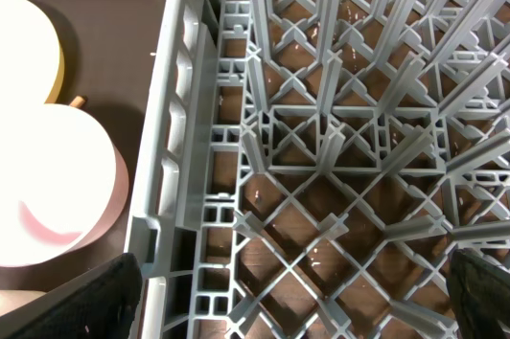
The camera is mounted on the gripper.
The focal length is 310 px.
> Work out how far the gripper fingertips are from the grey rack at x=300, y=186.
159 millimeters
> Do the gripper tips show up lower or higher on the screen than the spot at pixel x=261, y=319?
higher
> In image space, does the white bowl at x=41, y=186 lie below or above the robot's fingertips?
above
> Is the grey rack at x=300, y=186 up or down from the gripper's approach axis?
down
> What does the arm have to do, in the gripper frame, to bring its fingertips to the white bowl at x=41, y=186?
left: 213 millimeters, down: 56 millimeters, forward: 161 millimeters
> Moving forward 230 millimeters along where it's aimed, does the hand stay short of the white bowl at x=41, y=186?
no
